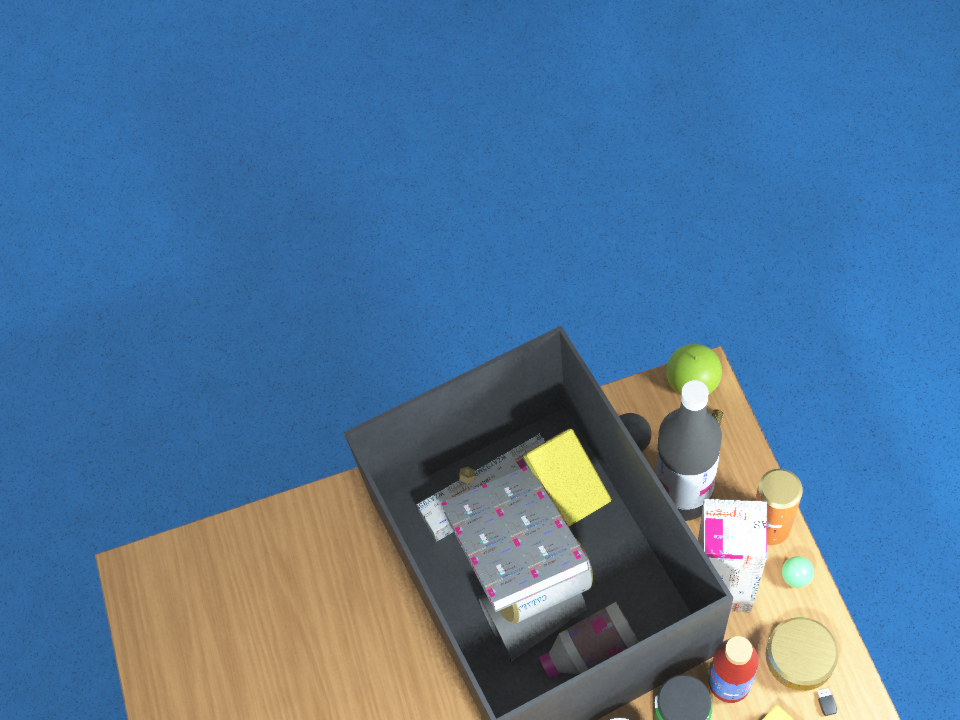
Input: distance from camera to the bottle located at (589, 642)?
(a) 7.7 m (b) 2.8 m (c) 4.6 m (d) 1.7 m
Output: d
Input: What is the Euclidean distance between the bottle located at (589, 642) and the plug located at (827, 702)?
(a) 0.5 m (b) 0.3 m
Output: b
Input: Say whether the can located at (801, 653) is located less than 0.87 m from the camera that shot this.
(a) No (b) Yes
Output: a
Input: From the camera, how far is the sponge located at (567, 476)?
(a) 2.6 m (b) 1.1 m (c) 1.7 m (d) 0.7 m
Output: c
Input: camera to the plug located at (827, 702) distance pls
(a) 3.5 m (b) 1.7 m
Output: b
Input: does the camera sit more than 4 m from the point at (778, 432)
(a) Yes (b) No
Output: b
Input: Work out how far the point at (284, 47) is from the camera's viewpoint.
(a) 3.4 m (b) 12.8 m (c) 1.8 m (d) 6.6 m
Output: a
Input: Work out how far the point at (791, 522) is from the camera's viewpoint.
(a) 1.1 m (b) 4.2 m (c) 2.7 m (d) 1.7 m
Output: d
